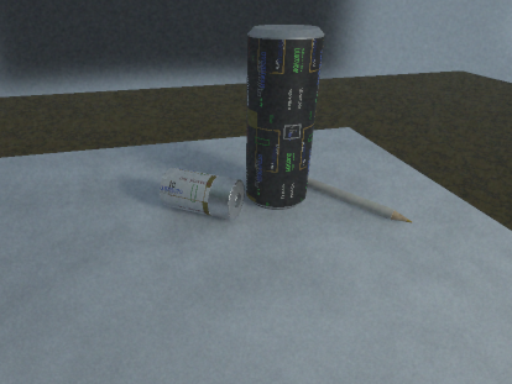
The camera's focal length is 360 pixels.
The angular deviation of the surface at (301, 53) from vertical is 0°.
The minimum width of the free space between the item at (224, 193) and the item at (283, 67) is 0.8 cm.
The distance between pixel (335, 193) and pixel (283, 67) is 12.1 cm.
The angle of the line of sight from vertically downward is 62°.
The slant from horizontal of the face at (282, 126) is 90°.
